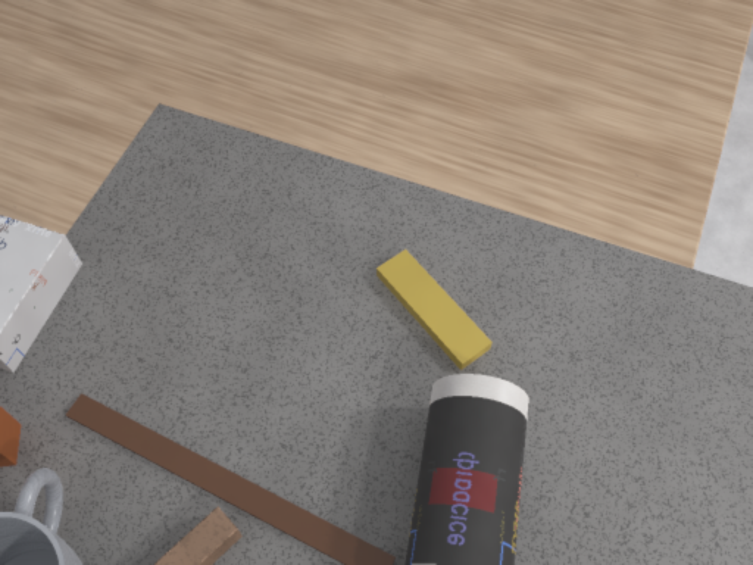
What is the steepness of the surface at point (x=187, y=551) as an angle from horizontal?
0°
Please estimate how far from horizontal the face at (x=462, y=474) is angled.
13°
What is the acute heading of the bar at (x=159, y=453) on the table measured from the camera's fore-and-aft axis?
64°
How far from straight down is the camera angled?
30°
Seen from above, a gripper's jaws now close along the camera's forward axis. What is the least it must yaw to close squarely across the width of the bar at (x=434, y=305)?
52°
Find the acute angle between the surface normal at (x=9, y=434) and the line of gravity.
90°
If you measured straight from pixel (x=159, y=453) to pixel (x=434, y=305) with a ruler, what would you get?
21.8 centimetres
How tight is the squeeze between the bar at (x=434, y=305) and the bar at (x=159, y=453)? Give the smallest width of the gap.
13.7 centimetres
